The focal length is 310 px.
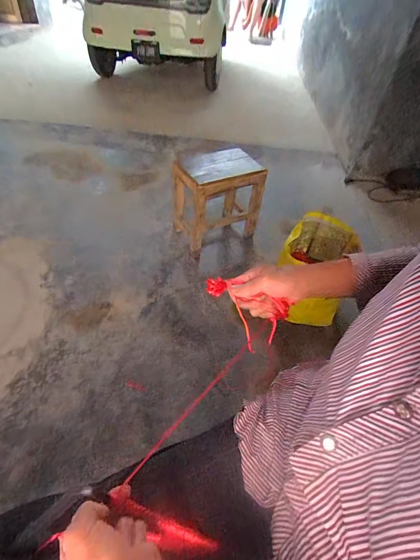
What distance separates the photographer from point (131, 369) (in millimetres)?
839

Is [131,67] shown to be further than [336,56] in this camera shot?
Yes

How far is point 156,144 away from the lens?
1.617 metres

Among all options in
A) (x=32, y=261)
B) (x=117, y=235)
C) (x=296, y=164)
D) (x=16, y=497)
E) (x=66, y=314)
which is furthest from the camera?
(x=296, y=164)

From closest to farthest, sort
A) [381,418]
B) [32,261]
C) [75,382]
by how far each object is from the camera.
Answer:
[381,418] → [75,382] → [32,261]

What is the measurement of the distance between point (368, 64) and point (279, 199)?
675 mm

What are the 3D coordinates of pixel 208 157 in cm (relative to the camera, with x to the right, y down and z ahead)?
(-0.4, -40.8, 102.8)

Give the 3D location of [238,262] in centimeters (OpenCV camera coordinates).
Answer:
(11.2, -6.7, 119.5)

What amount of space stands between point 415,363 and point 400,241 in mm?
1344

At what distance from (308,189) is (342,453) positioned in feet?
4.411

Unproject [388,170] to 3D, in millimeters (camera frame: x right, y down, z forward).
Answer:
(820, -502, 1415)

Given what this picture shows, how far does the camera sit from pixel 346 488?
26.4 centimetres

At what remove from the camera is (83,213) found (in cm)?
128.7

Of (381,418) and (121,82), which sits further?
(121,82)

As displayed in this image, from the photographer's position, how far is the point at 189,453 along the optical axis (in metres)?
0.456

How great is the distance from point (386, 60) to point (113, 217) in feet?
4.208

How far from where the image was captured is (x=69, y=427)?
72.5cm

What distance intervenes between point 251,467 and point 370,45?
5.489 feet

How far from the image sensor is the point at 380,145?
1.380m

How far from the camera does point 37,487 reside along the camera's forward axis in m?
0.633

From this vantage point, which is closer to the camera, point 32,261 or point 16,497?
point 16,497

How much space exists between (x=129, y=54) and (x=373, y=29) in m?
1.496

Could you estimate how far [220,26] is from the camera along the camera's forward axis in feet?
6.414
